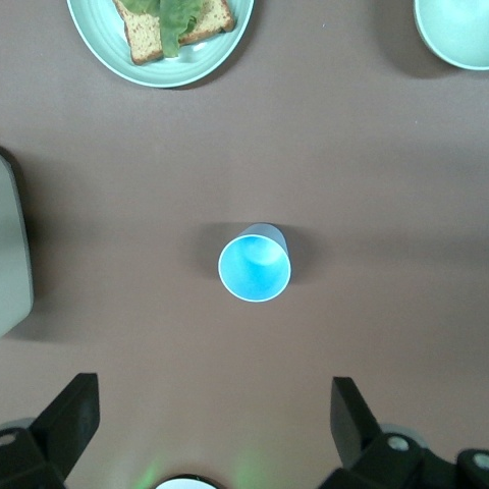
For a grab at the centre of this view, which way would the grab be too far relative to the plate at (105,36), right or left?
right

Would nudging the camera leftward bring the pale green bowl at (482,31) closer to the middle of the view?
no

